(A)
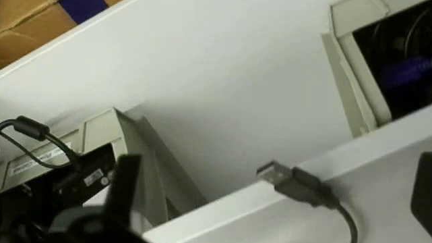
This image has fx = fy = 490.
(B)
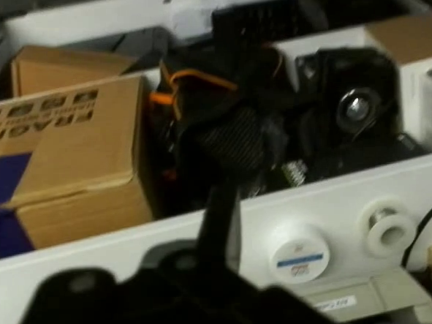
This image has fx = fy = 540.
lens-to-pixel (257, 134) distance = 68.9 centimeters
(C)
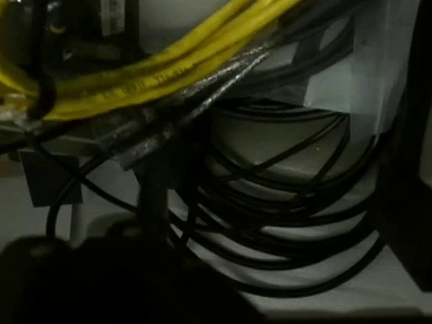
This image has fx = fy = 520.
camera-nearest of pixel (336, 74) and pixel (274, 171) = pixel (336, 74)
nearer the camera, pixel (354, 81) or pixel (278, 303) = pixel (354, 81)
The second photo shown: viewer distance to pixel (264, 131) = 68.4 centimeters
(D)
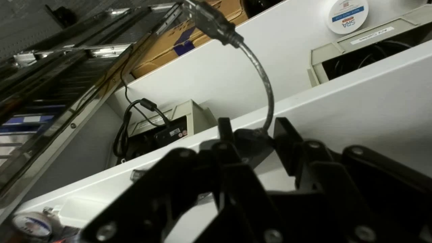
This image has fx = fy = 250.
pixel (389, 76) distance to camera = 19.6 centimeters
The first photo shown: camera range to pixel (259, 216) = 26.5 centimeters
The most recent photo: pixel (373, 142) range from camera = 23.5 centimeters
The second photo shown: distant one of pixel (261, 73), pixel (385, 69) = pixel (261, 73)
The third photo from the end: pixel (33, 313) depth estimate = 10.3 centimeters
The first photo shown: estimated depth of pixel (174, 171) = 68.8 centimeters
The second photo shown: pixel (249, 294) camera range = 9.6 centimeters
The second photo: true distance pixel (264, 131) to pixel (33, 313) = 59.3 centimeters
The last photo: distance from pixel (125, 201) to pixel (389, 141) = 24.3 centimeters
